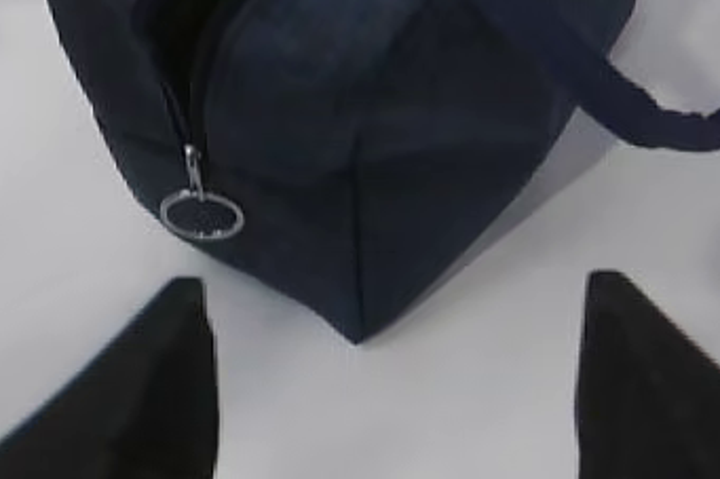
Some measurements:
Compared with the fingertips, the bag at 419,83 sits off to the side by 0.4 inches to the right.
Counting only the direction the gripper points, the bag at 419,83 is ahead of the jaw tips by 7.1 inches.
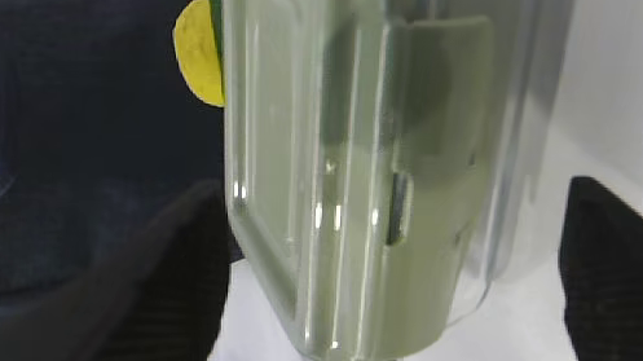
Compared with the fingertips, the lunch box at 355,113 sits off to the side by 0.3 inches to the left.
Counting only the direction the gripper points, the lunch box at 355,113 is ahead of the jaw tips by 0.7 inches.
